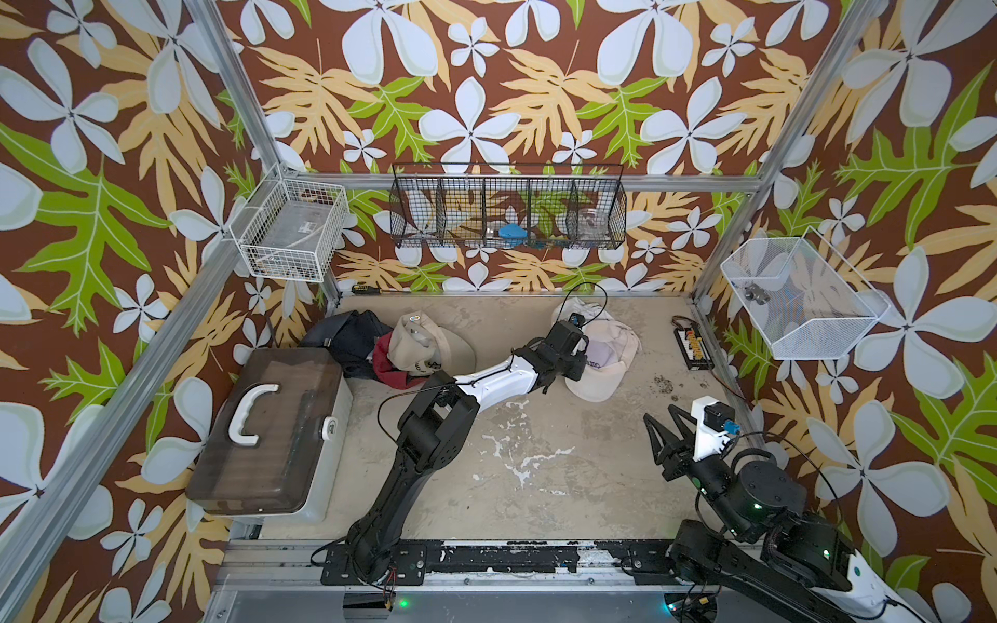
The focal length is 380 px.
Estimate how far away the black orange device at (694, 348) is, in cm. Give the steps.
Edges: (684, 327), (704, 368)
Actual size ≈ 13.3 cm
Apparent size = √((704 − 684)² + (368 − 327)²) = 46 px
Depth = focal length × actual size ÷ apparent size = 380 × 13.3 ÷ 46 = 109.9 cm
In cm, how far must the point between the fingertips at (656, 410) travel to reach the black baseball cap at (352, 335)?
77.0
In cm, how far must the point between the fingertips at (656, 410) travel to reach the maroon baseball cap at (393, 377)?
57.7
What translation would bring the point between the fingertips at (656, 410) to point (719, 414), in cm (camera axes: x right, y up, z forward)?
2.7, 2.4, -14.0
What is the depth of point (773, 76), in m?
0.789
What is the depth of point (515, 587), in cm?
74.1
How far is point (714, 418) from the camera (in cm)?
51.9
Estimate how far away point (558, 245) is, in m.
0.957
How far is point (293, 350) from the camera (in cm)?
103.4
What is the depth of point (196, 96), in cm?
69.7
